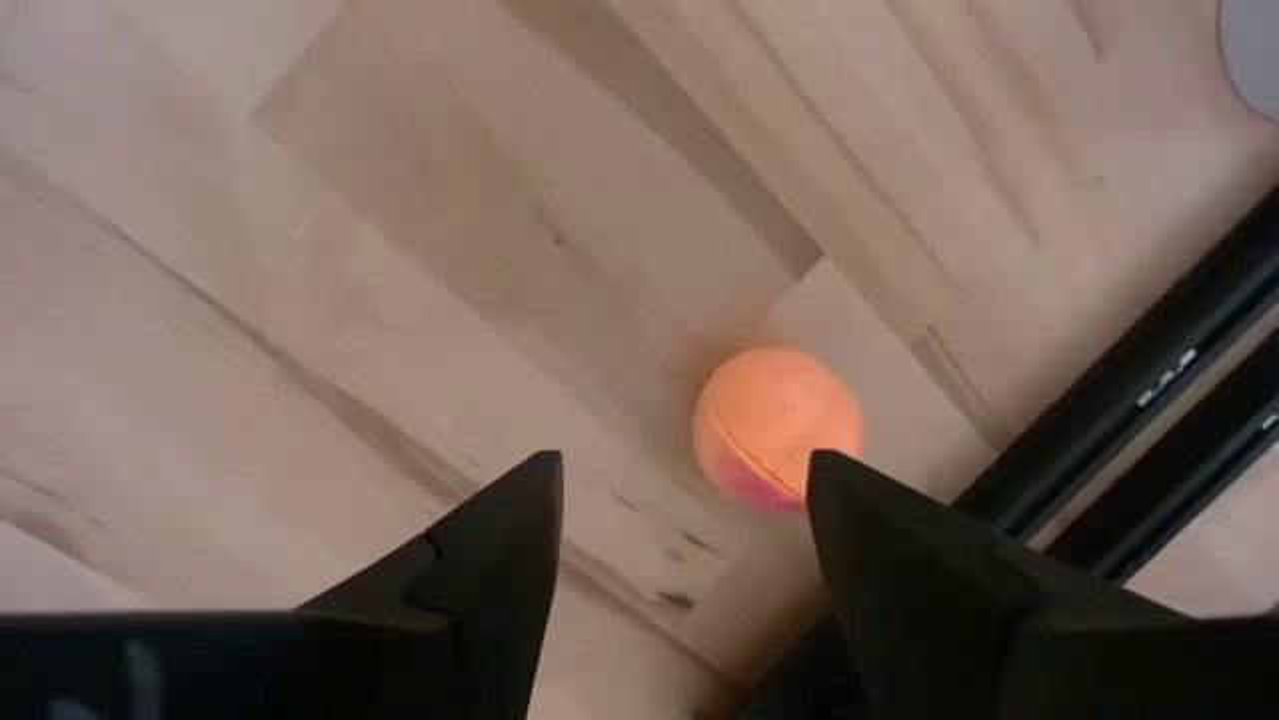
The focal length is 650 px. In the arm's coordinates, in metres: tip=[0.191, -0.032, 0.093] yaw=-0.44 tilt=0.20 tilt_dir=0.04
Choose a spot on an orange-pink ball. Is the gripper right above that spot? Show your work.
Orange-pink ball: at (780, 429)
Where the gripper would land: (611, 338)
Gap right in the image ≈ 0.043 m
Gap up in the image ≈ -0.019 m
Image right, in the arm's axes = (cos(yaw), sin(yaw)) = (cos(-0.44), sin(-0.44)) = (0.905, -0.426)
Image up, in the arm's axes = (-sin(yaw), cos(yaw)) = (0.426, 0.905)
Move = gap right × image right + gap up × image up = 0.043 × (0.905, -0.426) + (-0.019) × (0.426, 0.905) = (0.031, -0.036) m
New position = tip + move = (0.191, -0.032) + (0.031, -0.036) = (0.222, -0.068) m
Length of the move = √(0.031² + (-0.036)²) = 0.048 m
Lined up (within 0.02 m)? 0.048 ≥ 0.02, so no
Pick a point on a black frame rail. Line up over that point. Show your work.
Black frame rail: at (1120, 431)
Where the gripper would land: (611, 338)
Gap right in the image ≈ 0.189 m
Gap up in the image ≈ -0.039 m
Image right, in the arm's axes = (cos(yaw), sin(yaw)) = (cos(-0.44), sin(-0.44)) = (0.905, -0.426)
Image up, in the arm's axes = (-sin(yaw), cos(yaw)) = (0.426, 0.905)
Move = gap right × image right + gap up × image up = 0.189 × (0.905, -0.426) + (-0.039) × (0.426, 0.905) = (0.154, -0.116) m
New position = tip + move = (0.191, -0.032) + (0.154, -0.116) = (0.345, -0.148) m
Length of the move = √(0.154² + (-0.116)²) = 0.193 m
Lined up already (within 0.02 m)? 0.193 ≥ 0.02, so no
